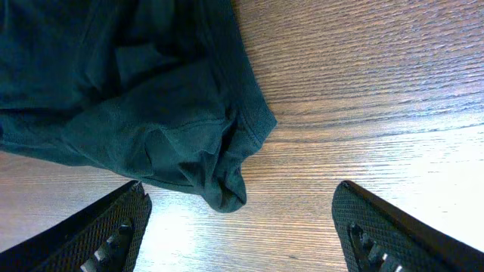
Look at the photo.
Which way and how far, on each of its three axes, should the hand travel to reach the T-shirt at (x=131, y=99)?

left: 8.4 cm, up: 1.8 cm, forward: 11.1 cm

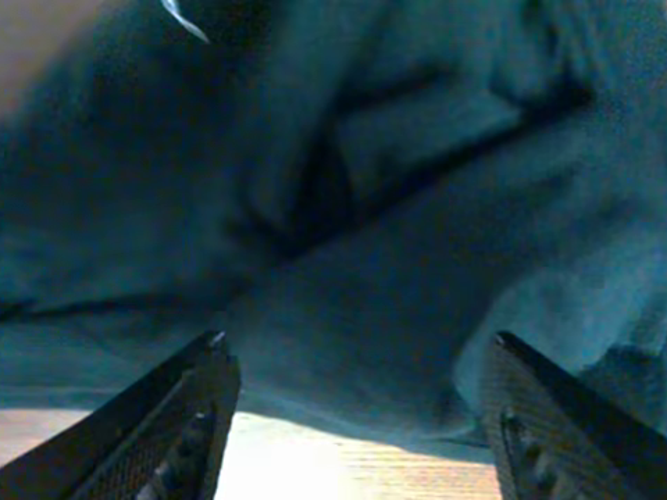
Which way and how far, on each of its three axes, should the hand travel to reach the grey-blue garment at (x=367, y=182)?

right: 0.4 cm, up: 2.8 cm, forward: 7.6 cm

